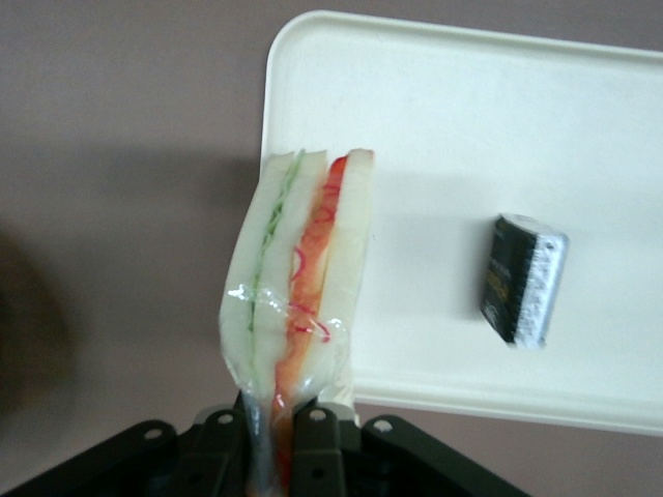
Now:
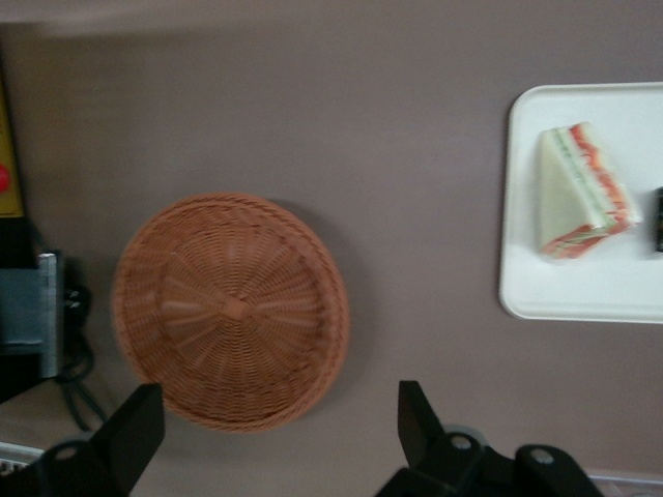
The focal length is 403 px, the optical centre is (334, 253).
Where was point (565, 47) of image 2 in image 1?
out of view
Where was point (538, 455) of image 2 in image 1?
on the gripper
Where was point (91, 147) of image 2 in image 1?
out of view
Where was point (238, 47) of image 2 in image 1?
out of view
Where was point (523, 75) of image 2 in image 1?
out of view
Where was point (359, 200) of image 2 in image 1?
[32, 182]
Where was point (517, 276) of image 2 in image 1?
hidden
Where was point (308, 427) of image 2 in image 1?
out of view
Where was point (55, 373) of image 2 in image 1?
out of view
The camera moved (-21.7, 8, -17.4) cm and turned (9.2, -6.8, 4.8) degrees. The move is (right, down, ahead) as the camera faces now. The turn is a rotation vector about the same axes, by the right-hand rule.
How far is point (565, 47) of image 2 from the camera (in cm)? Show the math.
Same point in image 1: out of view, so can't triangulate
Estimated depth ≈ 44.3 cm
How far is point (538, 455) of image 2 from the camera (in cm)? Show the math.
Same point in image 1: it moves with the camera, so can't triangulate
Estimated depth ≈ 9.7 cm
